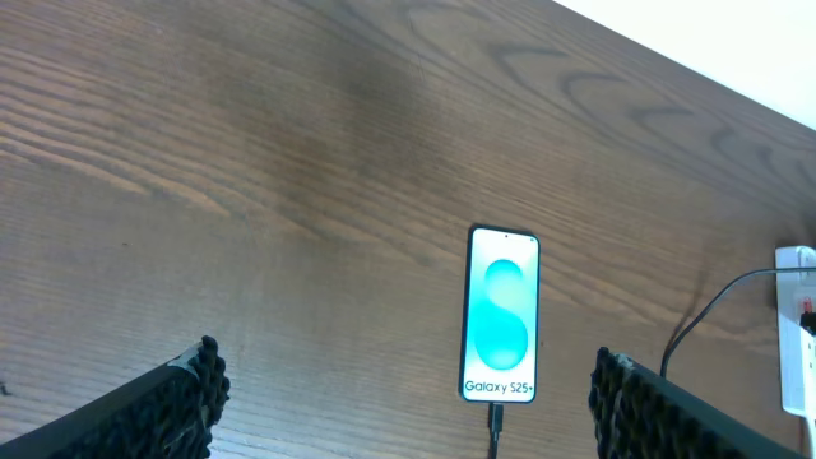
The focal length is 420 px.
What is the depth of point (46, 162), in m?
0.297
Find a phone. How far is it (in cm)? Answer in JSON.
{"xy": [500, 323], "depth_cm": 38.4}
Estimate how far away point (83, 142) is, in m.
0.307
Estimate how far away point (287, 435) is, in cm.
31.6
